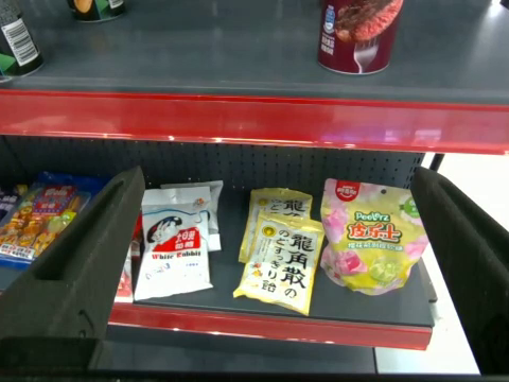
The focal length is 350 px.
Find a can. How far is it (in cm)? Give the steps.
Location: (360, 24)
Edges: (319, 37), (395, 37)
Apparent span = 395 - 319 = 76 px
True span ≈ 6.1 cm
Distance from the camera = focal length · true span / apparent span = 350 · 6.1 / 76 = 28.1 cm
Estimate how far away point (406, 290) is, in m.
0.63
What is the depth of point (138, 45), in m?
0.37
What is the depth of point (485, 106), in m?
0.28
